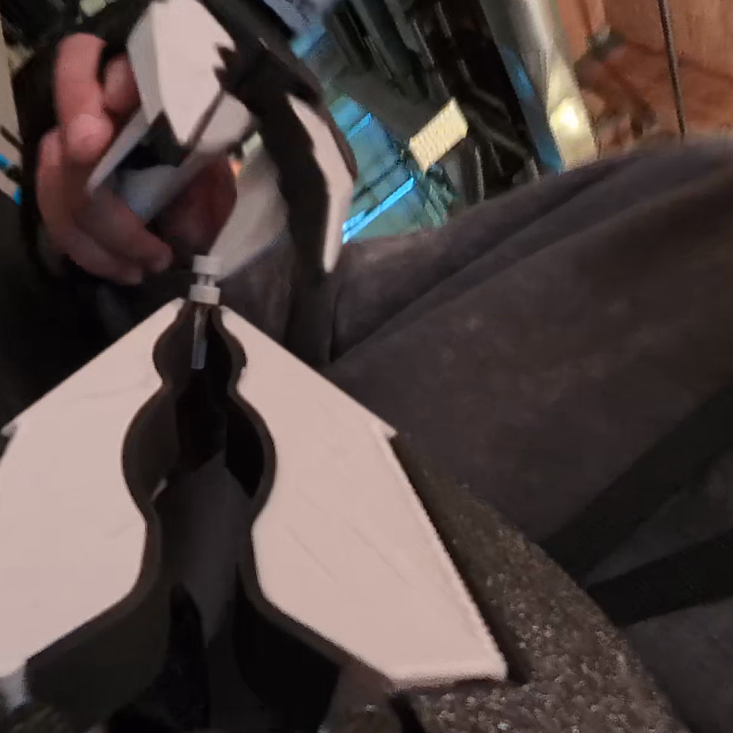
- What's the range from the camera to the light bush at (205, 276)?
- 0.137 m
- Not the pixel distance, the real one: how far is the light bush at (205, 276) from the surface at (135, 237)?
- 0.131 m
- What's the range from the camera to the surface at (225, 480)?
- 0.296 m
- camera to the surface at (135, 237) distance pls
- 0.249 m
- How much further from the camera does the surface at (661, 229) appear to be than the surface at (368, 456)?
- 0.250 m
